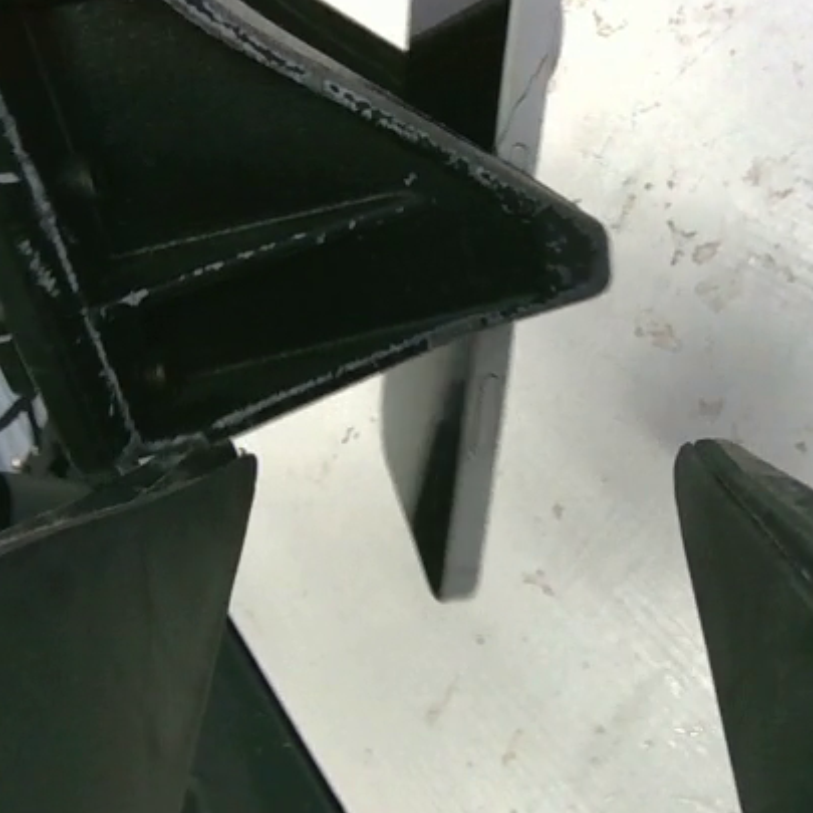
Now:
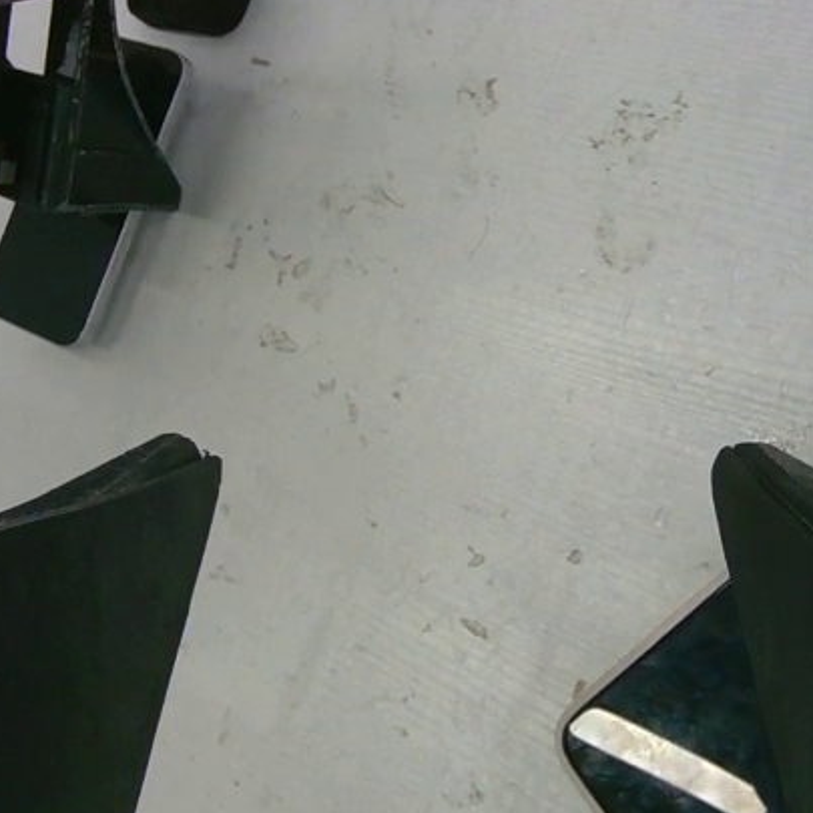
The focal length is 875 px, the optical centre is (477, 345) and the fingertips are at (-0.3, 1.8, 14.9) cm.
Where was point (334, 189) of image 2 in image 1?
[768, 162]
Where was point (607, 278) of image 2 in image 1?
out of view
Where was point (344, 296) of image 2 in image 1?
[756, 300]
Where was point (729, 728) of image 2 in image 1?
out of view
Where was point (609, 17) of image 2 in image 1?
out of view
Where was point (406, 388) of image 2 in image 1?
out of view
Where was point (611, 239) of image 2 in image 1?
out of view
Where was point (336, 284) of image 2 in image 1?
[748, 282]
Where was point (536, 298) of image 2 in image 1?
out of view
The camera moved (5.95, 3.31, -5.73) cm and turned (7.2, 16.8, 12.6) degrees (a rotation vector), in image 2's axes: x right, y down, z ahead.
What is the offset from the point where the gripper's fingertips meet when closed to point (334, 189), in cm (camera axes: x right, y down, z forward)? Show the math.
Same point in image 1: (768, 162)
Lens distortion: small
Corrected for the turn = (768, 162) rotated by (-7.2, -16.8, -12.6) degrees = (468, 252)
Shift in x = 468 - 334 = 134 px
Pixels from centre = 468 - 477 = -9 px
Depth = (focal length * move right - pixels from centre * move ahead) / shift = (875 * 5.95 - (-9) * (-5.73)) / 134 = (5206.25 - 51.57) / 134 = 5154.68 / 134 = 38.5 cm
Right of the camera = (x - centre x) * depth / focal length = (334 - 477) * 38.5 / 875 = -6.3 cm
Down from the camera = (y - centre y) * depth / focal length = (189 - 345) * 38.5 / 875 = -6.9 cm
From the fingertips = (right, down, depth) - fingertips = (-6.3, -6.9, 38.5) - (-0.3, 1.8, 14.9) = (-6.0, -8.7, 23.6) cm
Between the fingers? no
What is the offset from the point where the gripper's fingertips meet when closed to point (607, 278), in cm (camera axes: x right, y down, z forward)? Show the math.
Same point in image 1: out of view, so can't triangulate
Depth ≈ 31.7 cm
Right of the camera = (x - centre x) * depth / focal length = (607 - 477) * 31.7 / 875 = 4.7 cm
Down from the camera = (y - centre y) * depth / focal length = (278 - 345) * 31.7 / 875 = -2.4 cm
From the fingertips = (right, down, depth) - fingertips = (4.7, -2.4, 31.7) - (-0.3, 1.8, 14.9) = (5.0, -4.2, 16.8) cm
Between the fingers? no
